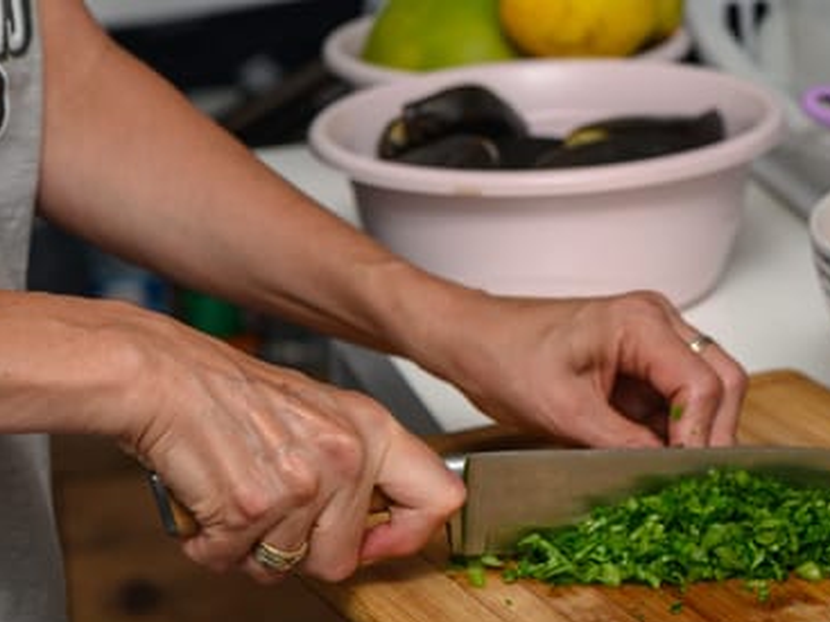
The green herb pile at pixel x=736, y=534 lies at a distance from the knife at pixel x=577, y=487 of about 0.07 metres.
Between the eggplant at pixel x=634, y=139 and the knife at pixel x=577, y=487, the greater distance from the camera belongs to the eggplant.
